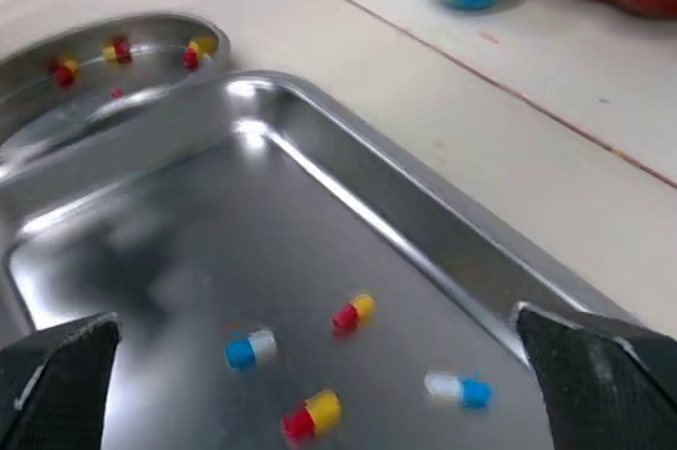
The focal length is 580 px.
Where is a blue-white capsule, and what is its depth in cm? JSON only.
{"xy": [467, 391], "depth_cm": 20.4}
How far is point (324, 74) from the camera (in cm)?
34.4
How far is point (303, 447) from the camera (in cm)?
20.0
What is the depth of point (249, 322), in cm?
23.8
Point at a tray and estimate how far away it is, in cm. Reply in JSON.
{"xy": [72, 83], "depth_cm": 37.6}
